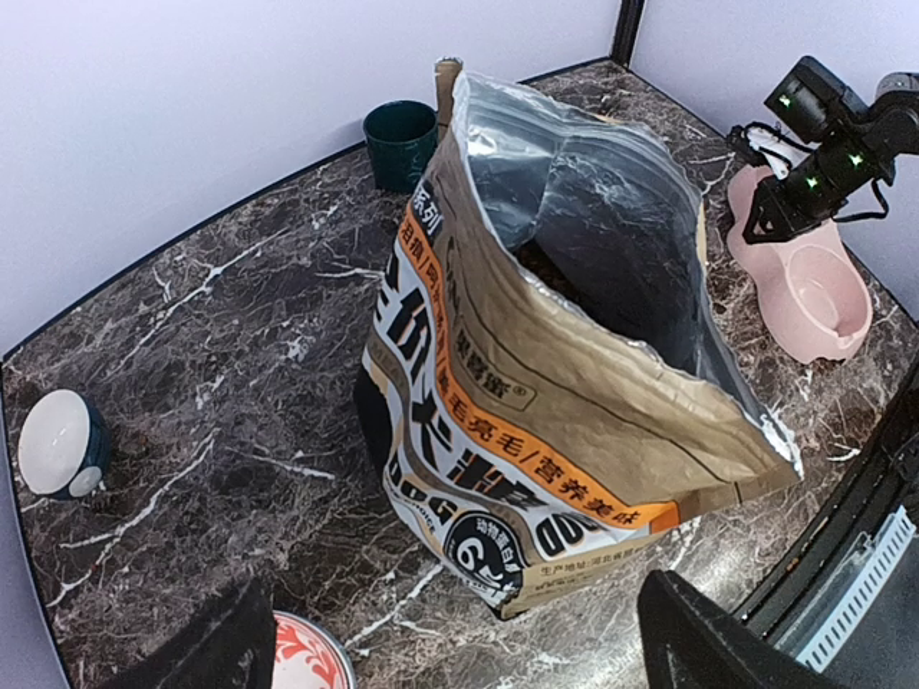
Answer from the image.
measured fingertip distance to the bag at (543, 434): 9cm
